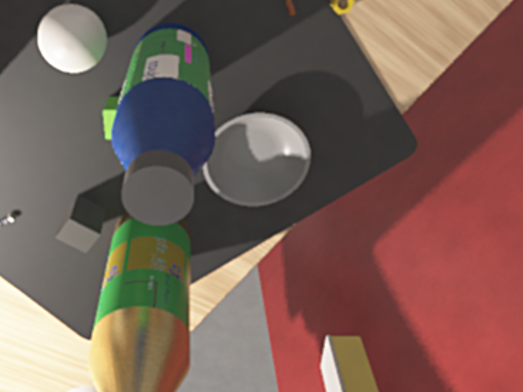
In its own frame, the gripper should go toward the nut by 11.0 cm to the right and 4.1 cm up.
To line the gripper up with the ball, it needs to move 6.7 cm to the left.
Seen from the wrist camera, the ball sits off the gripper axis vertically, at 3.1 cm up.
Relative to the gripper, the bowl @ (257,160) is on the right.
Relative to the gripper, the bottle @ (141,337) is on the left.
